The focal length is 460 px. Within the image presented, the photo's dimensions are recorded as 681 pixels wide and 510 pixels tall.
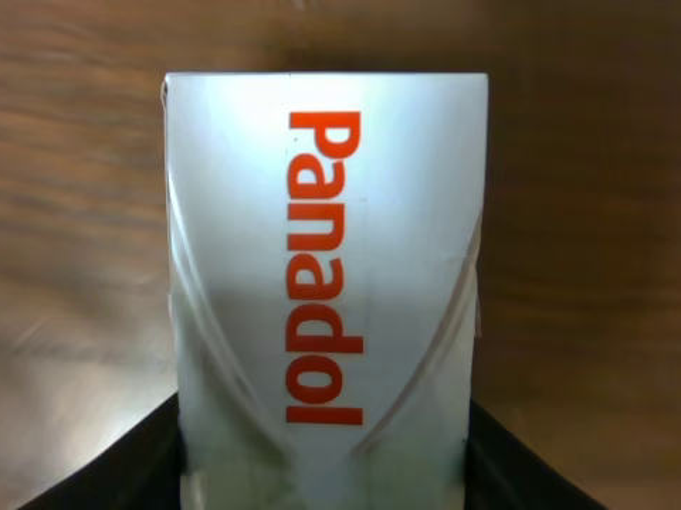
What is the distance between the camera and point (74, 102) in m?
0.103

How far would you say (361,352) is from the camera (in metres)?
0.074

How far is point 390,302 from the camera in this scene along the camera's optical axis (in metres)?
0.073

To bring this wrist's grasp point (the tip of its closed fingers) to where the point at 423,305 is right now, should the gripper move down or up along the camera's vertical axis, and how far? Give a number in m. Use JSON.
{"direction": "up", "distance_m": 0.027}

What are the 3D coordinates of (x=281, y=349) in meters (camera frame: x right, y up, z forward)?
(-0.010, -0.015, 0.074)

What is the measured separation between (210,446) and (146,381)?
0.125 feet

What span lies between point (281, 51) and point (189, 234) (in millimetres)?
54

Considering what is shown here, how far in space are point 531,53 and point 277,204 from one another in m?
0.075

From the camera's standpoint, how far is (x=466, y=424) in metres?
0.074

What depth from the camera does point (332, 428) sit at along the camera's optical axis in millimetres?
75

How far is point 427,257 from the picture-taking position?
0.238 ft

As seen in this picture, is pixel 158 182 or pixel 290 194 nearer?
pixel 290 194

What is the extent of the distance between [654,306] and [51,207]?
144 millimetres

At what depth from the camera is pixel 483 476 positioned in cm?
6.9

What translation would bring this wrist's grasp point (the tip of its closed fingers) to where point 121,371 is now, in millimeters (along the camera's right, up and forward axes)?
(-48, 7, 12)

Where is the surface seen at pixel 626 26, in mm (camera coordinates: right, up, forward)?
(66, 53, 108)

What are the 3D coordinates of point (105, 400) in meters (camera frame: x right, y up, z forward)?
(-0.056, -0.035, 0.107)

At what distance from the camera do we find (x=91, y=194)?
10.4cm

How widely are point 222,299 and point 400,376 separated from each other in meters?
0.031

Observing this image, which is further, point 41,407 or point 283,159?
point 41,407

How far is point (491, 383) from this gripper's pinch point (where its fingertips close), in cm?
4.3

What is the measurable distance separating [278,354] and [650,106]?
0.103 metres

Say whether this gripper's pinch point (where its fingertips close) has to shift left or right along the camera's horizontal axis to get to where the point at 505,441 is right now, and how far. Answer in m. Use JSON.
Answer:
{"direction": "right", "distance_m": 0.029}

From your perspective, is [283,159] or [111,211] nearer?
[283,159]

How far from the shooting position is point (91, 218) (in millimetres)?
104
